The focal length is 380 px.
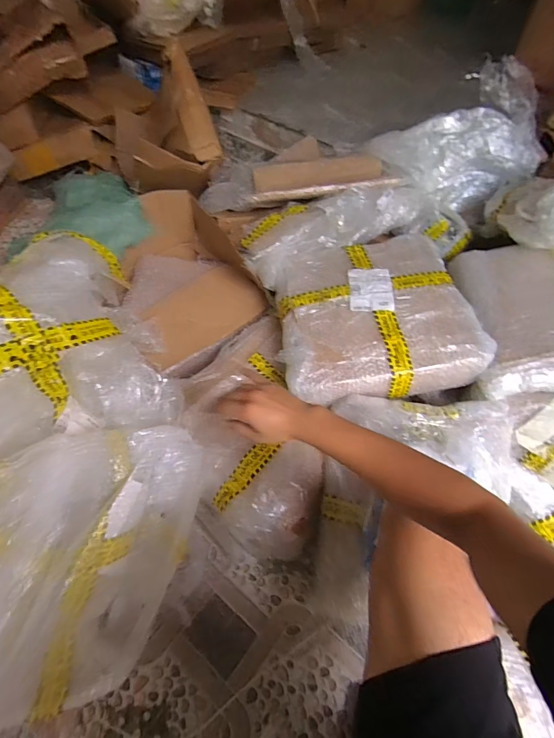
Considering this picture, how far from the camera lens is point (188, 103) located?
1.115m

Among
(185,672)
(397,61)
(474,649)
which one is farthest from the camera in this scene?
(397,61)

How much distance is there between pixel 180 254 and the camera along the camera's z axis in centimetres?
117.0

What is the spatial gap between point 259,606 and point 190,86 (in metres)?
1.358

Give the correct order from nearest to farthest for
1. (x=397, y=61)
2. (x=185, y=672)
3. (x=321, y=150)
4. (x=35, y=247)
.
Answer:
1. (x=185, y=672)
2. (x=35, y=247)
3. (x=321, y=150)
4. (x=397, y=61)

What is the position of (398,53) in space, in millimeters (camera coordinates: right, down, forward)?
(590, -1535, 1834)

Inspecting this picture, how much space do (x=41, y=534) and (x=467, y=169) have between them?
135.7cm

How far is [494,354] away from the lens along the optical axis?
2.474 ft

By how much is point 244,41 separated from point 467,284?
1477 mm

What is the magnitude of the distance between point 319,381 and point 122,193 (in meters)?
0.973

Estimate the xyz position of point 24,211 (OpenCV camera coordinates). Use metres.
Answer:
(-0.896, -0.558, 1.336)

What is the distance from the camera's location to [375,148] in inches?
43.95

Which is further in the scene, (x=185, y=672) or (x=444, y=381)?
(x=444, y=381)

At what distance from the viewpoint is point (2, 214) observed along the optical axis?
127.5 cm

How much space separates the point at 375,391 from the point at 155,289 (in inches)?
25.85

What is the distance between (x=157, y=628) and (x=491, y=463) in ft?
2.291

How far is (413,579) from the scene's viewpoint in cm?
49.2

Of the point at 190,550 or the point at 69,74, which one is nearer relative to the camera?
the point at 190,550

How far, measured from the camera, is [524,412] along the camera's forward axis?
770 mm

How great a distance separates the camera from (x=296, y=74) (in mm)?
1770

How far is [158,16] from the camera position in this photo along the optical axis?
139.3 cm

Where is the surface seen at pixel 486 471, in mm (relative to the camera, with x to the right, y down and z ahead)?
(396, 194, 713)

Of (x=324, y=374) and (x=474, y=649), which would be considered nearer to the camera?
(x=474, y=649)
